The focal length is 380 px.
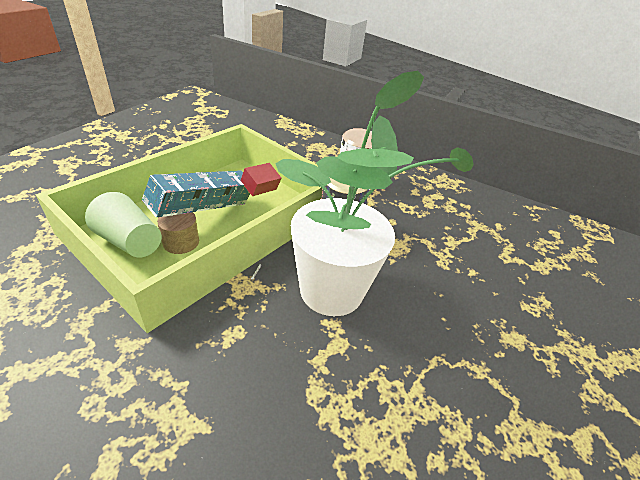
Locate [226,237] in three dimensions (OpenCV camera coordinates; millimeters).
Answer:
(-127, -3, 512)

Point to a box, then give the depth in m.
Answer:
(194,192), 0.553 m

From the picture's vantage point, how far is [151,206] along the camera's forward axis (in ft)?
1.753

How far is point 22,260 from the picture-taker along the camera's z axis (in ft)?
1.780

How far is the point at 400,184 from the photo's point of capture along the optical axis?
2.629 feet

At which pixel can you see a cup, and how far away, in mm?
[122,224], 513 mm

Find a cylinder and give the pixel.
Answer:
(179,233)

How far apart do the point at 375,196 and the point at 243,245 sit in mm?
325

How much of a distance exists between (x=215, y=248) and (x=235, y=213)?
18.2 centimetres

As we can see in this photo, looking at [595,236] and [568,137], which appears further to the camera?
[568,137]

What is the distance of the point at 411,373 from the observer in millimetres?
471

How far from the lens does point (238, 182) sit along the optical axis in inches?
24.72

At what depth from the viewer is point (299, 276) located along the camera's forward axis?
50.7 cm

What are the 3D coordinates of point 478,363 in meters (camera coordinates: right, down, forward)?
(0.207, 0.161, 0.491)

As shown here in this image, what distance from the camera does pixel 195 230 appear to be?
0.577 meters

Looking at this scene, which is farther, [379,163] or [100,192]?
[100,192]

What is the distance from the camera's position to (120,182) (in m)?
0.618

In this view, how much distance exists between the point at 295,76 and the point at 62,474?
0.973 m

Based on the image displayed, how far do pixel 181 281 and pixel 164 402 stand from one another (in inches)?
5.54

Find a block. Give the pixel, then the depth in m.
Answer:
(260, 179), 0.613 m

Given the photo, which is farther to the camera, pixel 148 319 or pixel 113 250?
pixel 113 250
